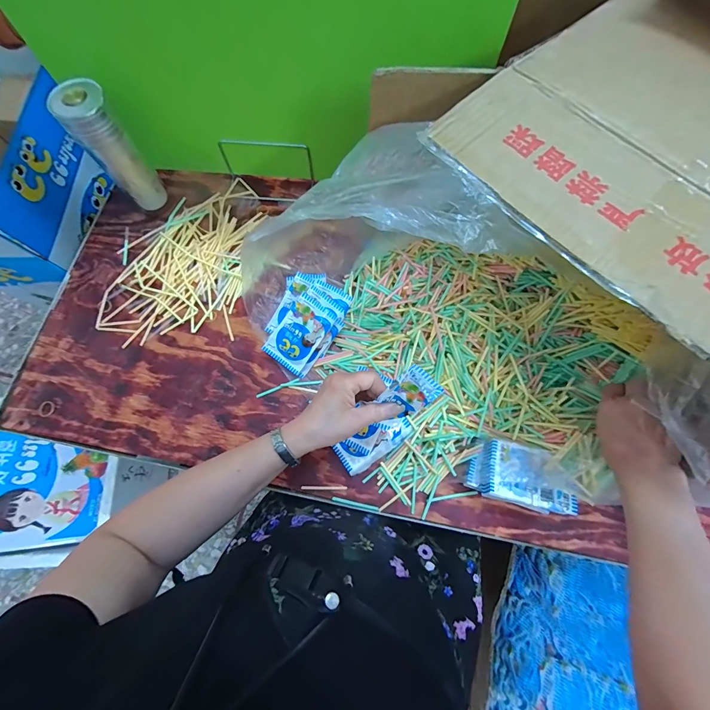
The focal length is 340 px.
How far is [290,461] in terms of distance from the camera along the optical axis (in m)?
0.374

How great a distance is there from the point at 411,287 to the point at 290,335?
0.191m

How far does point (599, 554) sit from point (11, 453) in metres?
1.170

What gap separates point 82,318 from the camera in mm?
553

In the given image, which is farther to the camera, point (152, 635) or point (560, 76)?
point (560, 76)

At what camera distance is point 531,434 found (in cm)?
45.9

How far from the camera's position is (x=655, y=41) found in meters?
0.345

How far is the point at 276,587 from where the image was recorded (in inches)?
10.35

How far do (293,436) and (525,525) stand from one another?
33.8 cm

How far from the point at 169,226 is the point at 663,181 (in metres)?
0.657

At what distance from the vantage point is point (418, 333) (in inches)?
18.79

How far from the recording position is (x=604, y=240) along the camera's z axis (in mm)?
272

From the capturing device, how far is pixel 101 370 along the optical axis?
53.3 centimetres

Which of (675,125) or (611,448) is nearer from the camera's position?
(675,125)

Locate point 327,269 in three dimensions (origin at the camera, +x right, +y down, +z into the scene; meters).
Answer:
(-0.045, -0.140, 0.566)

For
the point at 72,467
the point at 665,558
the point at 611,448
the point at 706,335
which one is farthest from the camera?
the point at 72,467

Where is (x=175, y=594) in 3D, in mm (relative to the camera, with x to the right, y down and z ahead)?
(-133, 178, 255)

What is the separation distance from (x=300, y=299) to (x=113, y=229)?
379mm

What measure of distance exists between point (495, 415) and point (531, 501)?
0.110m

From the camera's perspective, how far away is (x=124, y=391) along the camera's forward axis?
1.706ft

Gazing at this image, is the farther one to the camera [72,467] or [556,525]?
[72,467]

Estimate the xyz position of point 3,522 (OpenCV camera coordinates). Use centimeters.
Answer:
(-78.0, 37.2, 76.3)

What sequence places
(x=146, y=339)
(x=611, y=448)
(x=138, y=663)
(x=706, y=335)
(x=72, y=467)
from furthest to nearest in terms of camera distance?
(x=72, y=467) → (x=146, y=339) → (x=611, y=448) → (x=706, y=335) → (x=138, y=663)
